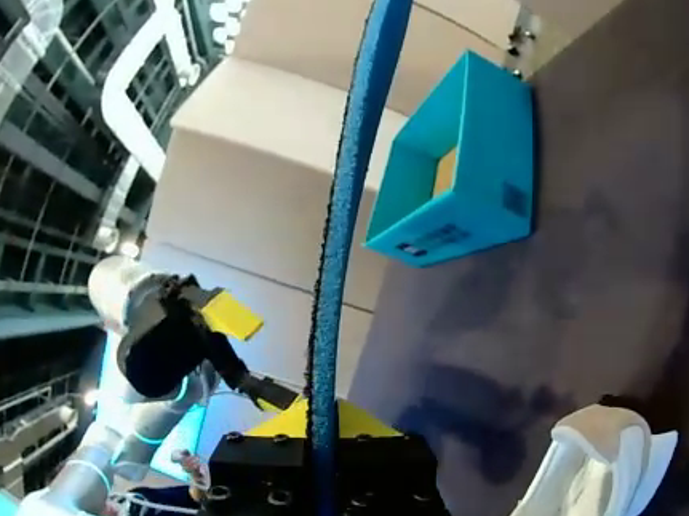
1. Could you work out the distance between the surface at 299,211 and the surface at 502,352? Tell me briefly.
Estimated: 1.51 meters.
2. nearer the camera? the surface at 537,202 or the surface at 318,127
Answer in a sentence.
The surface at 537,202 is nearer the lens.
3. Is the separation between the surface at 299,211 and the camera under 4 meters? True or false?
True.
4. Range to the surface at 365,195? Tell me briefly.
Somewhere near 1.78 meters.
5. Between the surface at 318,127 and the surface at 43,289, how far is it? Tell me briefly.
About 5.80 meters, straight-line.
6. Guess how far the surface at 502,352 is from the lens. Tell me briefly.
Maybe 0.40 meters.
